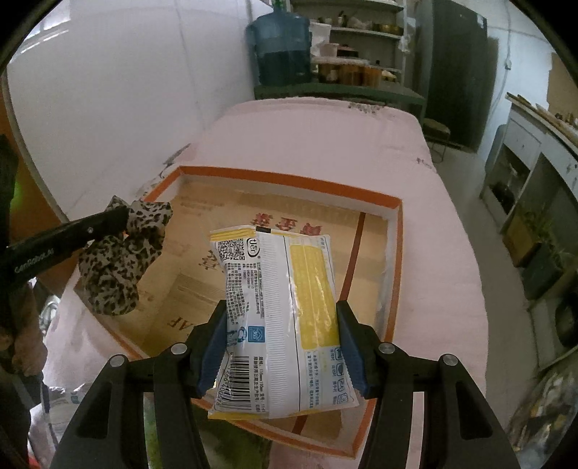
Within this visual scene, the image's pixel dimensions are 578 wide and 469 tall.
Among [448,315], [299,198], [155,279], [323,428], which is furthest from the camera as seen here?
[299,198]

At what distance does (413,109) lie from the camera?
0.831 metres

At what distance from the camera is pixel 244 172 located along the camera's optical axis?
25.5 cm

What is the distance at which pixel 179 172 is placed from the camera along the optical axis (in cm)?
28.6

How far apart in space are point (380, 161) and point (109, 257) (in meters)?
0.371

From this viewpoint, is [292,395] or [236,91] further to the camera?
[236,91]

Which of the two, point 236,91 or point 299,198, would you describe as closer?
point 299,198

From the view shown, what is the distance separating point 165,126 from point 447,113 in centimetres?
213.3

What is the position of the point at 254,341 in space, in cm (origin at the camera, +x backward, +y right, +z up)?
(-9.3, -1.4, -4.3)

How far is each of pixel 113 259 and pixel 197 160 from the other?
0.945ft

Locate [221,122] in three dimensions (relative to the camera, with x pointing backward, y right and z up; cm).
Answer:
(-49.7, -16.4, 32.2)

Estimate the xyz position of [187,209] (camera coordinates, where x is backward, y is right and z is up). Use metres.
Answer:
(-0.263, -0.125, 0.048)

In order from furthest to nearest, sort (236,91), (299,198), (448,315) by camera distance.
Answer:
(236,91), (299,198), (448,315)

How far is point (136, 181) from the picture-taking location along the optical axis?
346 millimetres

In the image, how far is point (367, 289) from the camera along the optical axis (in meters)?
0.176

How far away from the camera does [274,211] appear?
24.6cm

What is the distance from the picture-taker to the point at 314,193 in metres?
0.241

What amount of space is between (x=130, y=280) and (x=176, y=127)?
450mm

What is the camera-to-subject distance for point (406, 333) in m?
0.153

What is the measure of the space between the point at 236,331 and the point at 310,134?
0.389 meters

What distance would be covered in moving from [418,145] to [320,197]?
0.986ft

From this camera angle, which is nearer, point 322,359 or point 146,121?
point 322,359

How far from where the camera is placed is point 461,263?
18.8 cm
